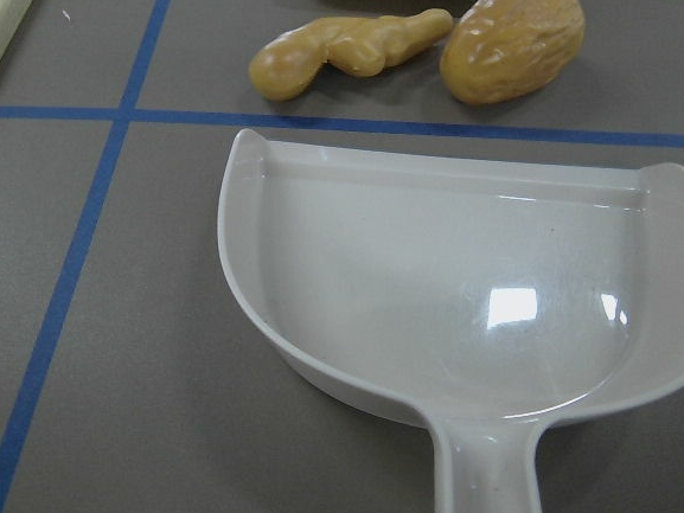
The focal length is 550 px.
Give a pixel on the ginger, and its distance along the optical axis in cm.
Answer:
[350,51], 33.1 cm

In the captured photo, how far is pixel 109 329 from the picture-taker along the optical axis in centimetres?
26.6

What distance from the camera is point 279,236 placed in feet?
0.96

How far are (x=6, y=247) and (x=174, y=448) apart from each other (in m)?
0.14

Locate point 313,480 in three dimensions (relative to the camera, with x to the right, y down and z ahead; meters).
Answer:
(-0.012, 0.095, 0.233)

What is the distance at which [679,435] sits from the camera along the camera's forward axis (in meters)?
0.24

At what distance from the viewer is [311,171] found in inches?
12.22

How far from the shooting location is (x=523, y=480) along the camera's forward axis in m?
0.17

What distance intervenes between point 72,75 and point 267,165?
0.499 feet

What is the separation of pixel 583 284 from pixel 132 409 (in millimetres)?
226

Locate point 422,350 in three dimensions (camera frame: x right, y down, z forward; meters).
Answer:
(0.038, 0.044, 0.262)

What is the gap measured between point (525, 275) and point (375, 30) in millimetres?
173

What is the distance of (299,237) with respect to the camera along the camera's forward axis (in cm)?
29.2

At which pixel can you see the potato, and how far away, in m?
(512, 42), 0.304 m

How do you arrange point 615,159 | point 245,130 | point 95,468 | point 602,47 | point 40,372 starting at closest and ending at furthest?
point 95,468 → point 40,372 → point 245,130 → point 615,159 → point 602,47

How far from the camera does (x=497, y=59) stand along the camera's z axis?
1.008 ft

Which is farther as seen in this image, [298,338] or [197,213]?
[197,213]

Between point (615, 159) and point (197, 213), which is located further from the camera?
point (615, 159)

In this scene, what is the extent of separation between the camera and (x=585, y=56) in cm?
36.8

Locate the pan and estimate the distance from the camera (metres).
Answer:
[466,314], 0.271 metres
